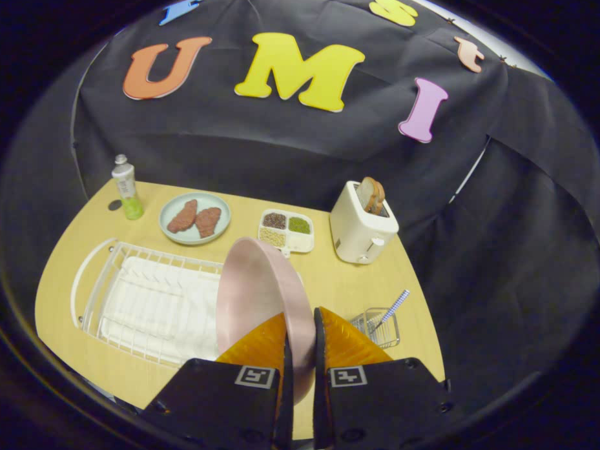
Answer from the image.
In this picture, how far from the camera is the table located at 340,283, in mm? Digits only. 523
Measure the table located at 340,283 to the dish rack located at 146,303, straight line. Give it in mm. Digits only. 480
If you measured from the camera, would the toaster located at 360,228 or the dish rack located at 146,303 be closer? dish rack
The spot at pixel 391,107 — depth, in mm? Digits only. 555
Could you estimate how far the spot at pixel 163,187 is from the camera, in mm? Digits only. 655
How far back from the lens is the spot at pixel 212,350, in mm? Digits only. 292
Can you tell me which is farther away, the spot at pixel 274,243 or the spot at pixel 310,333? spot at pixel 274,243
